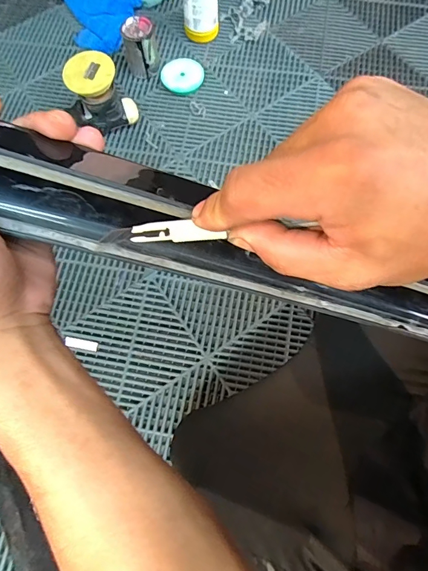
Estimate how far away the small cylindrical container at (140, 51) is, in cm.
89.4
